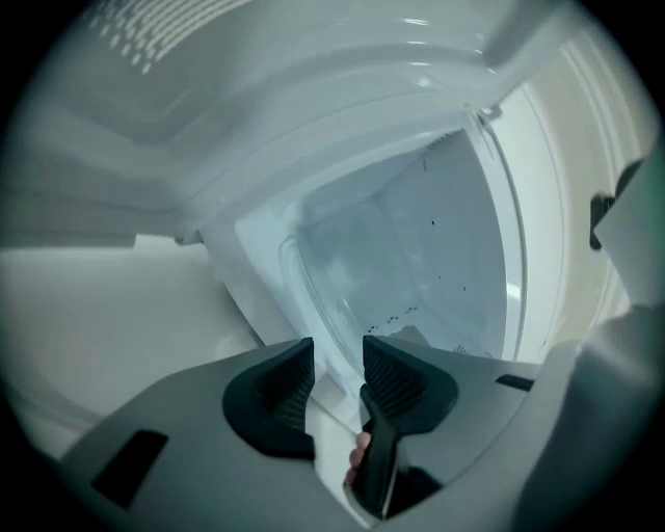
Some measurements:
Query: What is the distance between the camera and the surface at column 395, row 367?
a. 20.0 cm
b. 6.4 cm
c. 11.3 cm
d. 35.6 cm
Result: b.
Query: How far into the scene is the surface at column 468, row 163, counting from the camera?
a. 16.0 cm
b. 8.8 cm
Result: b.
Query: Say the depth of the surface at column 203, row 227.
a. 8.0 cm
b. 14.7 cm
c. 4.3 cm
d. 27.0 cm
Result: a.
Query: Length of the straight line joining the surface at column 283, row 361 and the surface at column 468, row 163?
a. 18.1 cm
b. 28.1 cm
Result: a.
